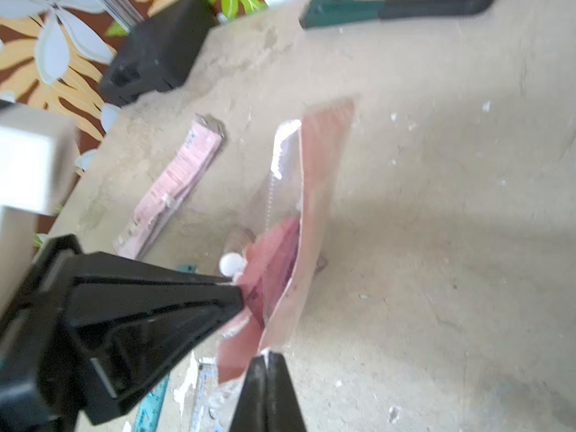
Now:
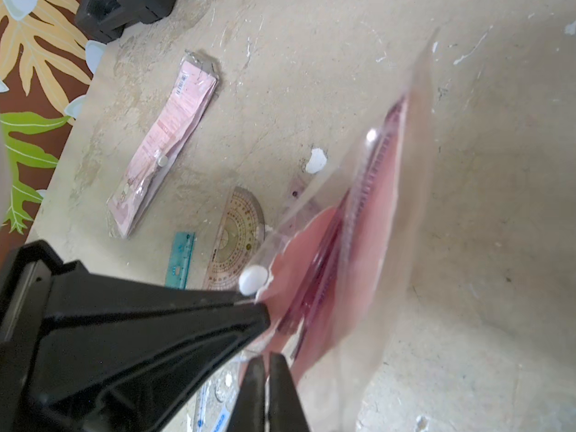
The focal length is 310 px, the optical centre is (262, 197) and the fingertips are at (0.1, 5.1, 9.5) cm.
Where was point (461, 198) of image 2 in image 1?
[417, 226]
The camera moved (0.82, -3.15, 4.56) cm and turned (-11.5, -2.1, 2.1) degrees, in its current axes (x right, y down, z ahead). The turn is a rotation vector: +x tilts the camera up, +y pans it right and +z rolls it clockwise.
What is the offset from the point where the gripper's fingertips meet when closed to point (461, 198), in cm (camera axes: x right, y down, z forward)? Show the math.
In image 1: (417, 226)
Lens distortion: small
Without the rotation = (417, 226) rotated by (11.5, 2.1, -2.1) degrees = (432, 157)
Parallax in y = 157 - 198 = -41 px
Pixels from centre = 157 - 197 = -40 px
Depth = (focal length * move down - pixels from centre * move ahead) / parallax = (310 * (-3.15) - (-40) * 4.56) / (-41) = (-976.5 - (-182.4)) / (-41) = -794.1 / (-41) = 19.4 cm
Right of the camera = (x - centre x) * depth / focal length = (461 - 262) * 19.4 / 310 = 12.5 cm
Down from the camera = (y - centre y) * depth / focal length = (198 - 197) * 19.4 / 310 = 0.1 cm
From the fingertips = (right, down, depth) - fingertips = (12.5, 0.1, 19.4) - (0.1, 5.1, 9.5) = (12.4, -5.0, 9.9) cm
If I closed now, would that point be between the fingertips? no
